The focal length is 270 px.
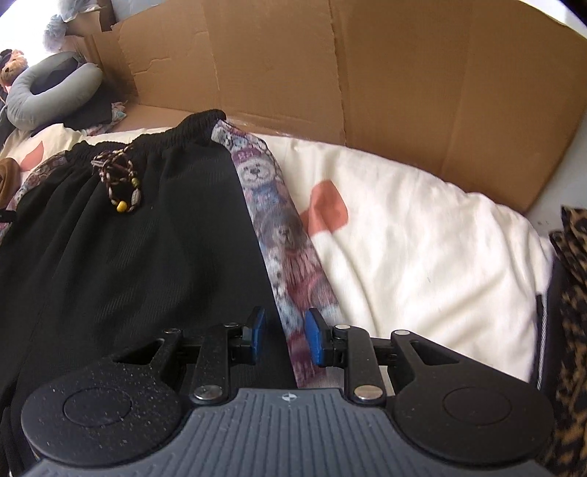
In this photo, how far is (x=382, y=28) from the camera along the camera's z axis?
0.530ft

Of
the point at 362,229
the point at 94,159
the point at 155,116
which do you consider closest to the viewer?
the point at 362,229

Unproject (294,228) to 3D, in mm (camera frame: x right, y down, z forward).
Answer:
(0, -16, 201)

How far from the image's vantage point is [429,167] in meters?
0.253

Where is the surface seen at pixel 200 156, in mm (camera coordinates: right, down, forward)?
(-100, -100, 269)

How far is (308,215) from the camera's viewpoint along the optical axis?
0.719ft

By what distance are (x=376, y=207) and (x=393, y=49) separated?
0.144 meters

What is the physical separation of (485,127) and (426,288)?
6.08 inches

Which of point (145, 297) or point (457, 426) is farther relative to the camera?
point (145, 297)

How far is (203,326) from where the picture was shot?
0.175m

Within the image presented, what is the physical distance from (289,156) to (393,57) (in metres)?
0.148

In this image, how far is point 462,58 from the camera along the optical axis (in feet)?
0.466

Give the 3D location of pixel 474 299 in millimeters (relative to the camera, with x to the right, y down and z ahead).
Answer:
(132, 37, 165)

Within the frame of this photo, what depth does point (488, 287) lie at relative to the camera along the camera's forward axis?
16.6 centimetres

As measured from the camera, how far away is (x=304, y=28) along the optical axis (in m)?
0.213

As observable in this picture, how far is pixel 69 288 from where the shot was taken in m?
0.185

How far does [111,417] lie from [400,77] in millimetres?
280

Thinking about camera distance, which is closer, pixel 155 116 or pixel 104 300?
pixel 104 300

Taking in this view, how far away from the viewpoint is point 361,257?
7.84 inches

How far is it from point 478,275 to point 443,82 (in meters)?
0.161

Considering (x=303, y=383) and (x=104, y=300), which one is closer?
(x=303, y=383)

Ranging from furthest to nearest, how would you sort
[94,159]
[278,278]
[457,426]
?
[94,159] > [278,278] > [457,426]

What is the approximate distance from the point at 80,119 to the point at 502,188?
716mm
